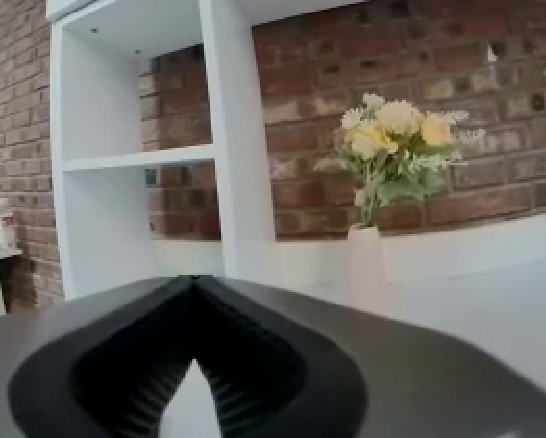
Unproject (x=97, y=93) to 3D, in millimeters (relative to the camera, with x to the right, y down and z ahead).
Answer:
(-299, -207, 401)

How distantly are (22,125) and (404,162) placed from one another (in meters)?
1.10

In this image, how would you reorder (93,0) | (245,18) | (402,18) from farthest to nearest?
(402,18) → (245,18) → (93,0)

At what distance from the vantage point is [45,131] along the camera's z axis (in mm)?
699

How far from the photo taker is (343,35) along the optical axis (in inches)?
20.54

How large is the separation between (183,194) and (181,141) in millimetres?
127

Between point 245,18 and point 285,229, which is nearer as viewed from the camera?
point 245,18

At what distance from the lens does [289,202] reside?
24.15 inches

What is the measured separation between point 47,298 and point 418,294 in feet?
3.45

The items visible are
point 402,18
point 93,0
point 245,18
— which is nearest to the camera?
point 93,0

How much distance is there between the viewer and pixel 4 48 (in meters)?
0.67

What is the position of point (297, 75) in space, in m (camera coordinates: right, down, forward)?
(0.060, -0.286, 0.553)

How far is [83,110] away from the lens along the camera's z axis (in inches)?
14.90

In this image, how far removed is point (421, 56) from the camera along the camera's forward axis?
0.51m

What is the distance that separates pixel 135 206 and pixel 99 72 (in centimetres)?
27.1

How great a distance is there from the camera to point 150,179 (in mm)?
659

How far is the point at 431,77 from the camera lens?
518mm

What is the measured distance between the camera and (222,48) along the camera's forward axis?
294 millimetres

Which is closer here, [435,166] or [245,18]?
[435,166]

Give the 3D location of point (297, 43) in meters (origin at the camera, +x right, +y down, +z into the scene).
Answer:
(0.066, -0.356, 0.537)

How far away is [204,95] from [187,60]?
0.326 ft

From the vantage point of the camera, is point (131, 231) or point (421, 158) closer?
point (421, 158)
